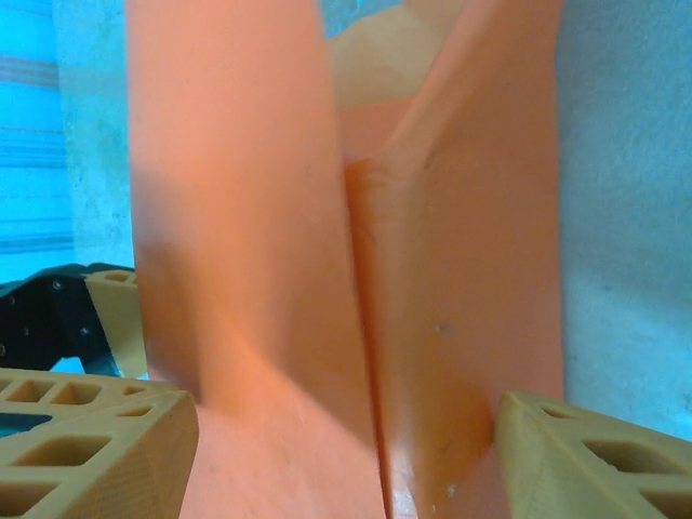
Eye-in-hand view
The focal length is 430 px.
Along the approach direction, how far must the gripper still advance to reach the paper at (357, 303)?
The paper at (357, 303): 0.6 centimetres.

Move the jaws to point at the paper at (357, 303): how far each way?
Move 0.2 centimetres right and 2.4 centimetres up.

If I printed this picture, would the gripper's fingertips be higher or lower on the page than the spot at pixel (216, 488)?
The gripper's fingertips are higher in the picture.

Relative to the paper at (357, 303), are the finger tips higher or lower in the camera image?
The finger tips are lower in the camera image.

